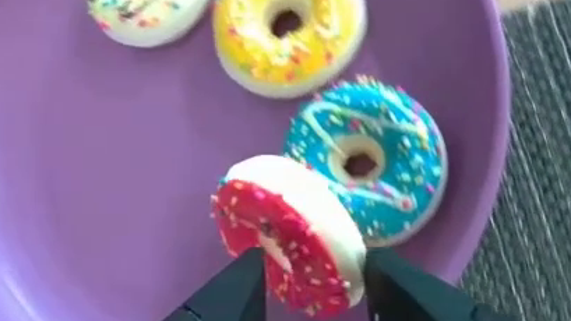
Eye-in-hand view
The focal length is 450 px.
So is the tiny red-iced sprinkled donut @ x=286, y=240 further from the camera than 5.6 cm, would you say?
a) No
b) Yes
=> b
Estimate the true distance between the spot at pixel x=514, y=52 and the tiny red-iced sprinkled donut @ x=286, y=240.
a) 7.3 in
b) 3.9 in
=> b
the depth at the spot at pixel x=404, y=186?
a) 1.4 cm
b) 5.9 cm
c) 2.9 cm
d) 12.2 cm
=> d
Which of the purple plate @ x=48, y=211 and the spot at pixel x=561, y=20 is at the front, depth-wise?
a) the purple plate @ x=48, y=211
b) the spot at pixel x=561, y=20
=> b
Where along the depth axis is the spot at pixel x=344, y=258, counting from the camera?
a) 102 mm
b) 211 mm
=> a
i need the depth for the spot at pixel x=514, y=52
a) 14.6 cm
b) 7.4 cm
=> a
